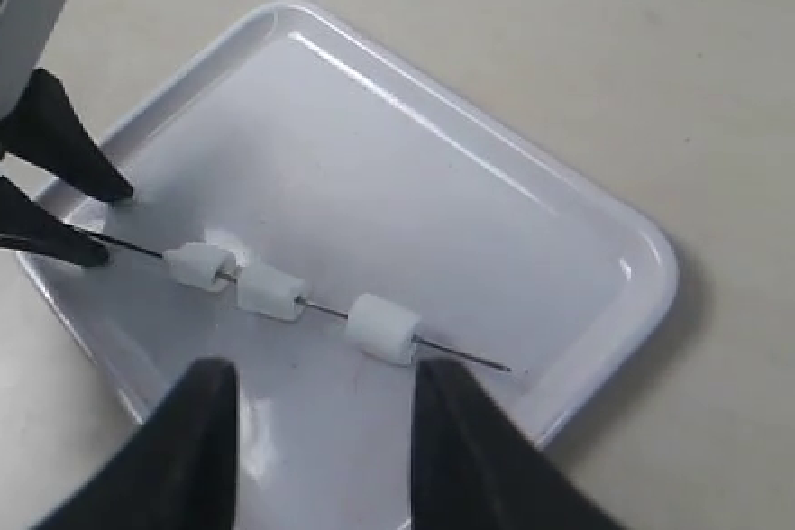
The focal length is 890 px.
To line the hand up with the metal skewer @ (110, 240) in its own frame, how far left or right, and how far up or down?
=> 9.9 centimeters to the left / 9.6 centimeters down
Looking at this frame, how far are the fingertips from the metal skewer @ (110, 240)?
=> 31.1 centimeters
